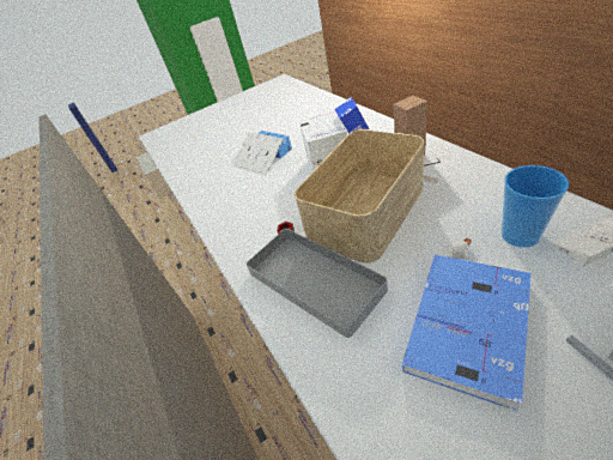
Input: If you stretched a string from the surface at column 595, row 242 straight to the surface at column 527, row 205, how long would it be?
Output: 14 centimetres
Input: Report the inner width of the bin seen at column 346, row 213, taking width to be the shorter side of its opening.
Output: 15 centimetres
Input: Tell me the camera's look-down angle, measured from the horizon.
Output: 42 deg
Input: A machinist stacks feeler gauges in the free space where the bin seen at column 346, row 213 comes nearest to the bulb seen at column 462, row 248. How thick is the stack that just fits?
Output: 10 centimetres
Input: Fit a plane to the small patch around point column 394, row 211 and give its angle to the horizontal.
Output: 90 deg
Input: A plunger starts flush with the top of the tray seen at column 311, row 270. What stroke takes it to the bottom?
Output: 3 centimetres
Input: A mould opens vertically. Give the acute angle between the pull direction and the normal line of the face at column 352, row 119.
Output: 89 deg
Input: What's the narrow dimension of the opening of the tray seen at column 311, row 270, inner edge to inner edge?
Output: 11 centimetres
